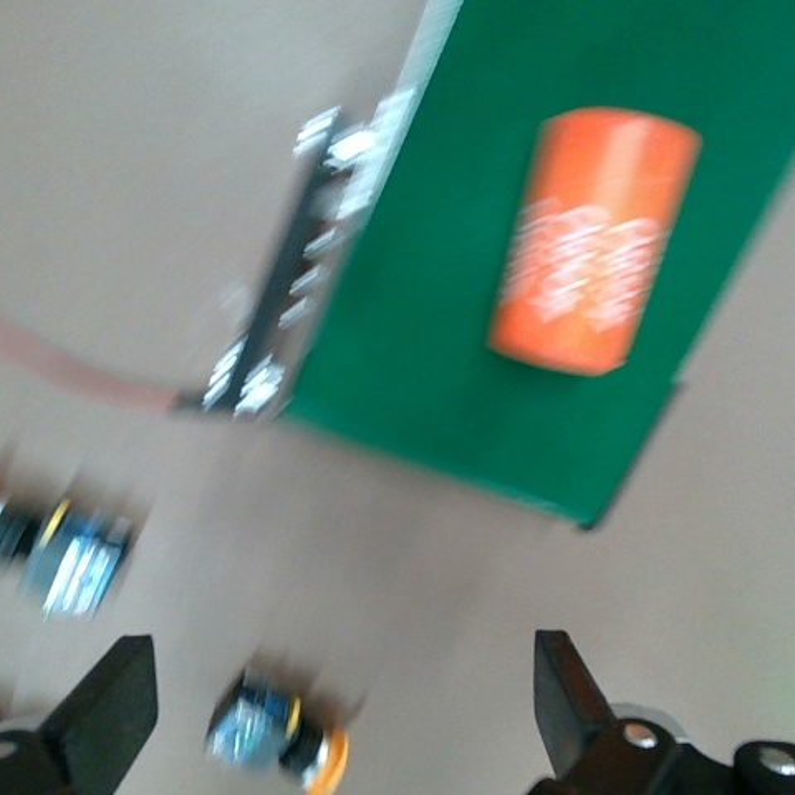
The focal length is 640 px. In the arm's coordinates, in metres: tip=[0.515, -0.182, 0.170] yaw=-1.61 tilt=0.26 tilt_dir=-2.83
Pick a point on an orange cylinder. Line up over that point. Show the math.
Orange cylinder: pixel (607, 189)
Going straight down, the gripper lands at: (337, 412)
Error right in the picture ≈ 0.099 m
Error up in the picture ≈ 0.109 m
Picture right, in the arm's axes = (cos(yaw), sin(yaw)) = (cos(-1.61), sin(-1.61)) = (-0.039, -0.999)
Picture up, in the arm's axes = (-sin(yaw), cos(yaw)) = (0.999, -0.039)
Move = error right × picture right + error up × picture up = 0.099 × (-0.039, -0.999) + 0.109 × (0.999, -0.039) = (0.105, -0.103) m
Target = tip + move = (0.515, -0.182) + (0.105, -0.103) = (0.620, -0.285) m
Length of the move = √(0.105² + (-0.103)²) = 0.147 m
Already lined up (within 0.02 m)? 0.147 ≥ 0.02, so no
